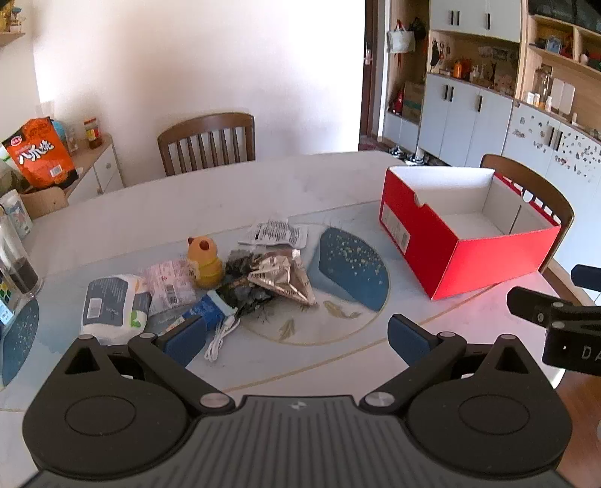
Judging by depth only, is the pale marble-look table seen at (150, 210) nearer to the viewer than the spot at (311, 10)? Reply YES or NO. YES
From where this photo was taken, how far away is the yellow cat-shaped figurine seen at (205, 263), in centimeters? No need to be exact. 35 centimetres
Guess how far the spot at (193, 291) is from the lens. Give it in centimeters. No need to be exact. 35 centimetres
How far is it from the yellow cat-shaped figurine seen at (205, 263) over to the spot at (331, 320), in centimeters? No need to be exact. 18 centimetres
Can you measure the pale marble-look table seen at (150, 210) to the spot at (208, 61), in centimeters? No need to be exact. 86 centimetres
